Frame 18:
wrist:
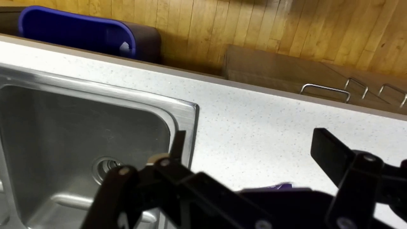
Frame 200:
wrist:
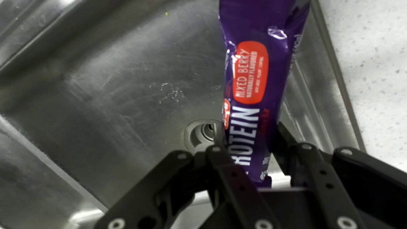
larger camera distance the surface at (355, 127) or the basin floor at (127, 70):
the basin floor at (127, 70)
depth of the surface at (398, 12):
6.4 inches
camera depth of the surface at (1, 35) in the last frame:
9.4 inches
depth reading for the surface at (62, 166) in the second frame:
14.7 inches
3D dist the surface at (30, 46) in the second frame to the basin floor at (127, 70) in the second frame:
5.8 inches
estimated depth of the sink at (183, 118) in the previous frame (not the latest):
16.8 inches
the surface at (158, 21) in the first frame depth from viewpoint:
46.1 inches
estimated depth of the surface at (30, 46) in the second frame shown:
10.0 inches
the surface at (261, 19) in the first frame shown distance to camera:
44.1 inches
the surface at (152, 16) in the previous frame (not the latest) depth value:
45.8 inches
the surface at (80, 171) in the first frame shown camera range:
26.7 inches
